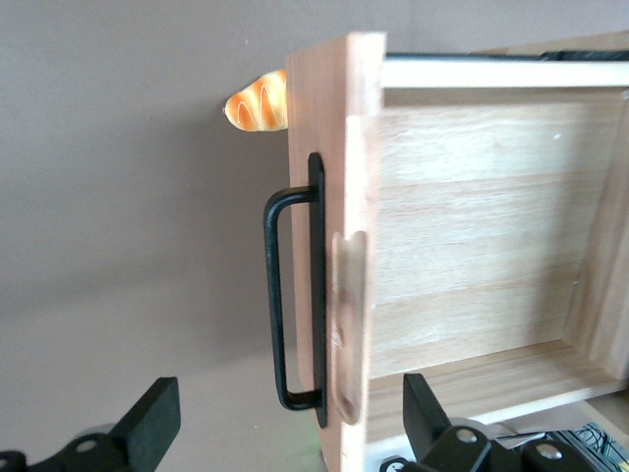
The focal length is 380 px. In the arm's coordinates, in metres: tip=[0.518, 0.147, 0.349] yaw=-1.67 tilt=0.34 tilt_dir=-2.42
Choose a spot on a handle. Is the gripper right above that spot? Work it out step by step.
Handle: pixel (277, 294)
Going straight down, the gripper lands at: (264, 279)
Gap right in the picture ≈ 0.007 m
Gap up in the picture ≈ -0.012 m
Picture right, in the arm's axes = (cos(yaw), sin(yaw)) = (cos(-1.67), sin(-1.67)) = (-0.099, -0.995)
Picture up, in the arm's axes = (-sin(yaw), cos(yaw)) = (0.995, -0.099)
Move = gap right * picture right + gap up * picture up = 0.007 * (-0.099, -0.995) + (-0.012) * (0.995, -0.099) = (-0.013, -0.006) m
New position = tip + move = (0.518, 0.147) + (-0.013, -0.006) = (0.505, 0.141) m
Distance to move = sqrt((-0.013)^2 + (-0.006)^2) = 0.014 m
Lined up (within 0.02 m)? 0.014 < 0.02, so yes
